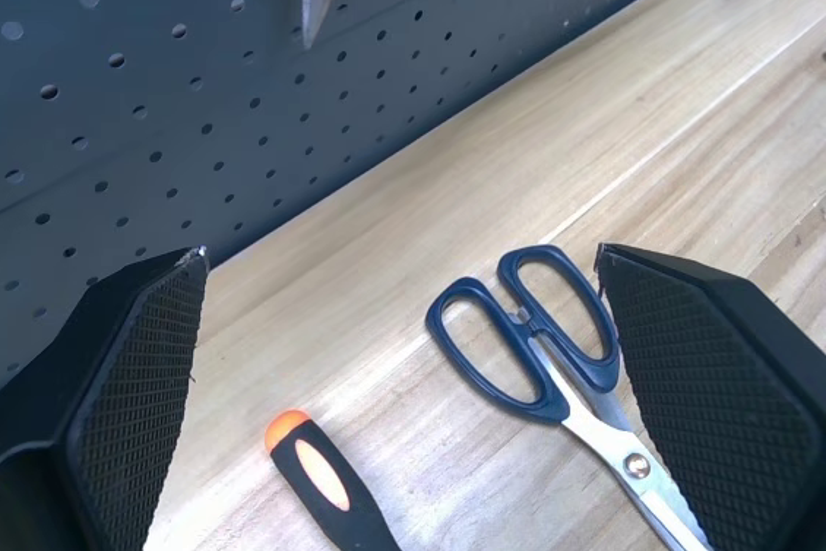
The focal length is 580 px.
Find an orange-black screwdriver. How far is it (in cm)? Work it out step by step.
Pixel: (310, 464)
Edges: (310, 510), (357, 476)
Size in the image = sqrt((357 - 310)**2 + (510 - 476)**2) = 58 px
True size ~ 2.5 cm
Depth = focal length * true size / size in the image = 580 * 2.5 / 58 = 25.0 cm
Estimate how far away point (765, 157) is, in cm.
35.0
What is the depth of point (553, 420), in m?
0.257
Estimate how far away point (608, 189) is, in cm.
34.3
